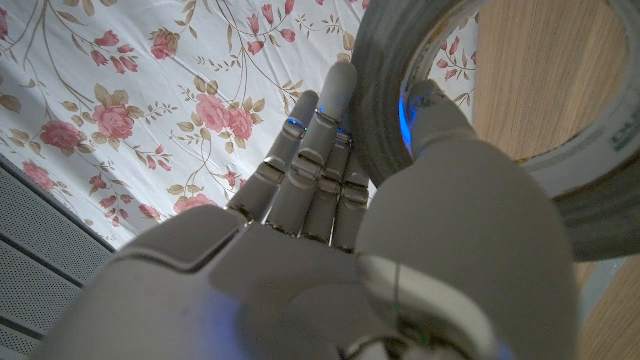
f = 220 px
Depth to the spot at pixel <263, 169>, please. Roughly 10.9 centimetres
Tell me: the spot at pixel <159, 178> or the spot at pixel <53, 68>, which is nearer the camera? The spot at pixel <53, 68>
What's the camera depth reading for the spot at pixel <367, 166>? Roughly 12.8 centimetres
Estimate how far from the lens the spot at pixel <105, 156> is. Roughly 35.9 centimetres
